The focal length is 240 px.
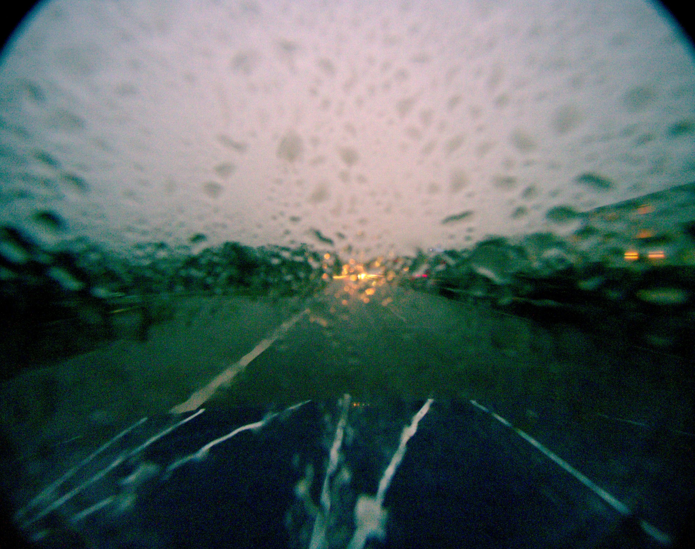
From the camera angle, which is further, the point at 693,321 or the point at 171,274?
the point at 171,274

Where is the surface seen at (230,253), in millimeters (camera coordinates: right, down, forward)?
(-38703, -7740, 79924)

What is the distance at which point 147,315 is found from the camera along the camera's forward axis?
48.5 ft

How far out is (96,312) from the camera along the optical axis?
1938 cm

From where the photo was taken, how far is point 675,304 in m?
5.00

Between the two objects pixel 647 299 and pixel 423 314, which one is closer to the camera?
pixel 647 299

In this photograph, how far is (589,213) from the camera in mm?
35964

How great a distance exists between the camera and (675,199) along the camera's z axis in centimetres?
2697

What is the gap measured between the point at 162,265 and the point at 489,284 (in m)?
88.3

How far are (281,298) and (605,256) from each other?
45.2m

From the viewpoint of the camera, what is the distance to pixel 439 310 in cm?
1052

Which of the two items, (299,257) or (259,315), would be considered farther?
(299,257)

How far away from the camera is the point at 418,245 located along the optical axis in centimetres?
390

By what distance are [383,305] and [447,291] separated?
6.78 metres

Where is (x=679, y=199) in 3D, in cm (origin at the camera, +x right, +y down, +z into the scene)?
(3605, -844, 2661)

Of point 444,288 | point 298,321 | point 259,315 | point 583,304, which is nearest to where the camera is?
point 583,304

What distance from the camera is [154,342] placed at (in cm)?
716

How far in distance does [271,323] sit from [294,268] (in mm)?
69459

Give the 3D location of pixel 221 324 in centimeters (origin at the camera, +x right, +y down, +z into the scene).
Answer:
(-509, 187, 974)

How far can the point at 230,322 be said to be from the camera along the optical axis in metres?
9.93

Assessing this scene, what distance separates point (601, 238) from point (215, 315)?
49.0m

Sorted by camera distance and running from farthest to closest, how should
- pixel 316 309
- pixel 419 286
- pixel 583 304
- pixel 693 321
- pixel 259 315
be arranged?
pixel 419 286 → pixel 316 309 → pixel 259 315 → pixel 583 304 → pixel 693 321

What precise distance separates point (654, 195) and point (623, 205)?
3.28 meters
